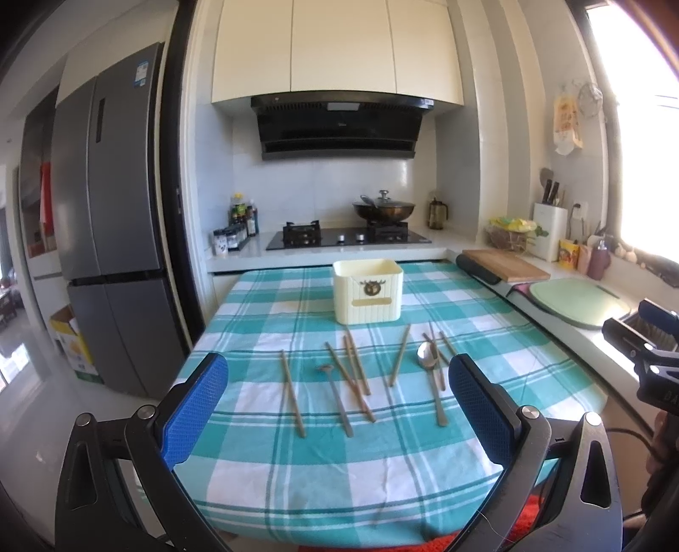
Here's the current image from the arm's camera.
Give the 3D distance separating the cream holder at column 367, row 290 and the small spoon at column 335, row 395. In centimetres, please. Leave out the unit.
26.4

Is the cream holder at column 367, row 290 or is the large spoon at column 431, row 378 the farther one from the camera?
cream holder

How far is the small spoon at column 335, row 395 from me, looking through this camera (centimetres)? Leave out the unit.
41.5

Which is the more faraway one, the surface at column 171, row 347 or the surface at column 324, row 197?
surface at column 324, row 197

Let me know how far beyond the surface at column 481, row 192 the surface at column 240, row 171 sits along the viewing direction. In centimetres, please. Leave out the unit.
30.8

